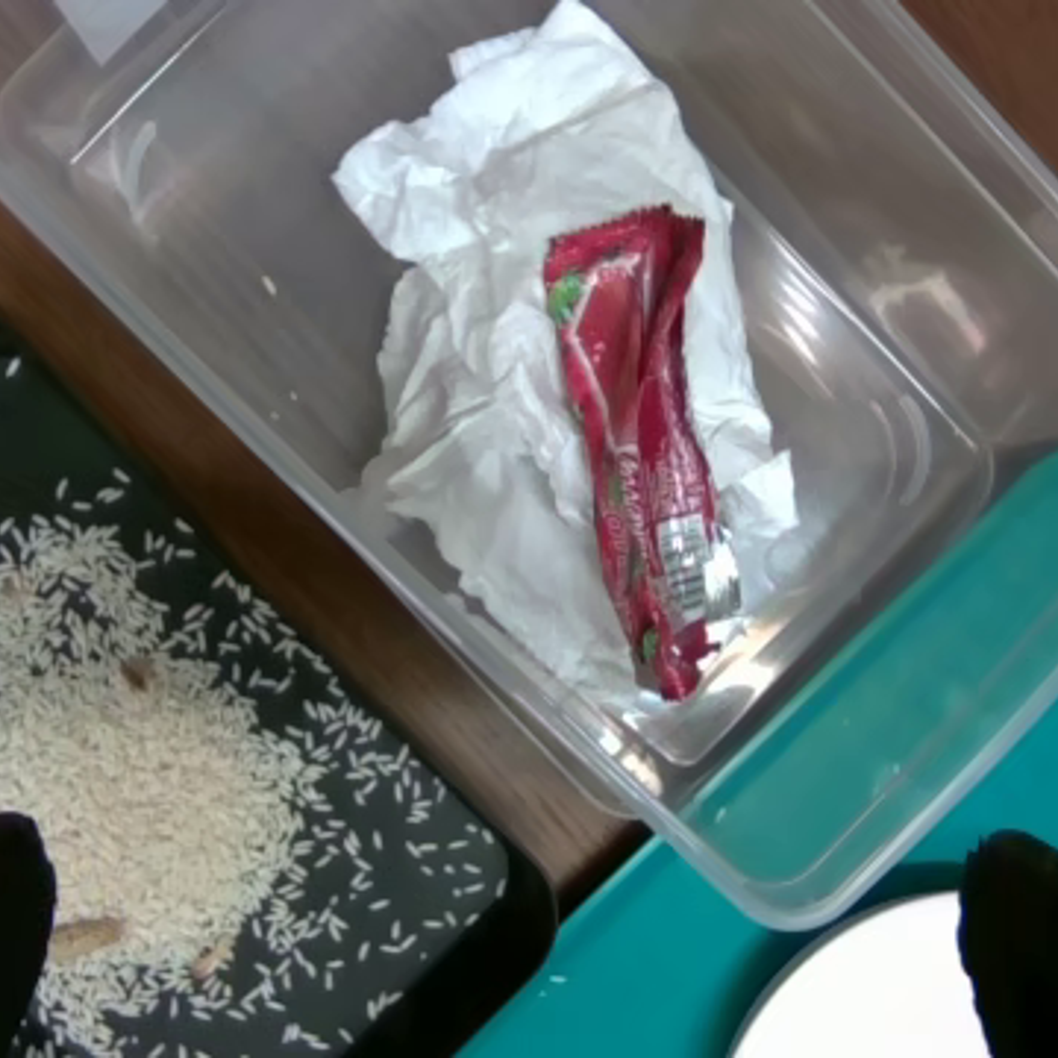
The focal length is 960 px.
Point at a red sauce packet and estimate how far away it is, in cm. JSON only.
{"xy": [621, 265], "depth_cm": 27.3}
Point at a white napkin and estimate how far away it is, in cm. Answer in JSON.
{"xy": [551, 148], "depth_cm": 28.9}
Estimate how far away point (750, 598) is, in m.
0.326
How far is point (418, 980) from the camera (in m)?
0.323
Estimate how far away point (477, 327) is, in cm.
28.0
